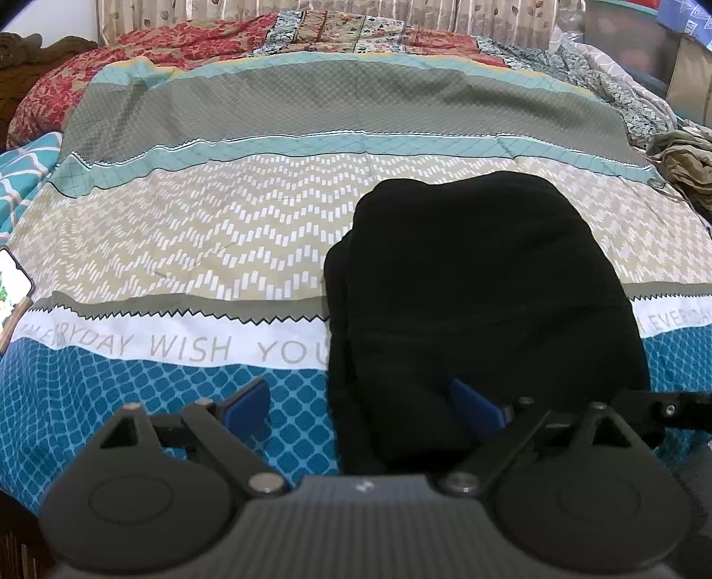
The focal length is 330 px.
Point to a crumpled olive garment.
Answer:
(685, 165)

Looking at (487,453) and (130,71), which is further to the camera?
(130,71)

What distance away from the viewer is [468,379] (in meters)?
0.151

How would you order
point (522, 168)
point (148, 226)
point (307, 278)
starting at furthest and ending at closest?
point (522, 168) > point (148, 226) > point (307, 278)

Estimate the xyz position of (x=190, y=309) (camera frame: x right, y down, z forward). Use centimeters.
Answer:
(-12.9, 0.4, 22.1)

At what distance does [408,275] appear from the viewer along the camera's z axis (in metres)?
0.184

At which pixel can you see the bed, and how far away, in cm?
[276, 147], 42.3 cm

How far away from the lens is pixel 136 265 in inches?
10.00

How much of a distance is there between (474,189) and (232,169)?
0.311m

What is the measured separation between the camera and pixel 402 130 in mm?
478

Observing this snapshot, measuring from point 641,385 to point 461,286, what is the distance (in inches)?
5.59

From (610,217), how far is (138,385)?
497 millimetres

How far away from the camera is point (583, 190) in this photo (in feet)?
1.178

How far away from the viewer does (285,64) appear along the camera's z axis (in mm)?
520

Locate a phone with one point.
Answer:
(11,285)

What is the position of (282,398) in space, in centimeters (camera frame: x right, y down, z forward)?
(-4.8, 5.6, 18.6)

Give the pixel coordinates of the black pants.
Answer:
(481, 312)

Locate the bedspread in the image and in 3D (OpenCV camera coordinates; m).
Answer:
[223,232], at (-0.132, -0.067, 0.284)

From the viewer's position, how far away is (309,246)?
27.9 cm

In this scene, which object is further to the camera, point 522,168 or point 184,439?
point 522,168

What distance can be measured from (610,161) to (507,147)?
254 millimetres

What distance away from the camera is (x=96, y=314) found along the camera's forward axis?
213 millimetres
